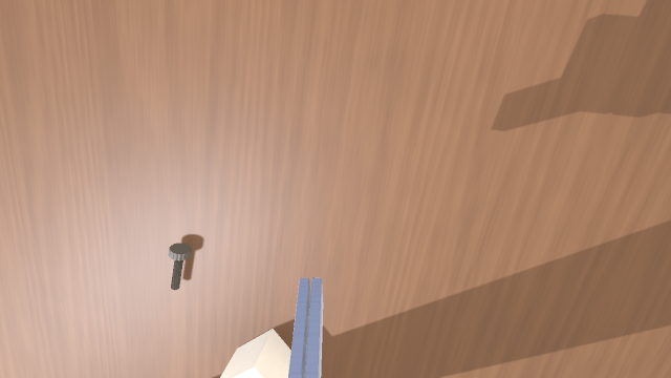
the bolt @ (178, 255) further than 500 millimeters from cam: No.
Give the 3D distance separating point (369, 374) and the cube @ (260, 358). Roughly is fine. Roughly 83 millimeters.
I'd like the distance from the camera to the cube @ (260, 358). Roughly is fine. Roughly 217 millimeters.
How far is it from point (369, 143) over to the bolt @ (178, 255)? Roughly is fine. Roughly 149 millimeters.
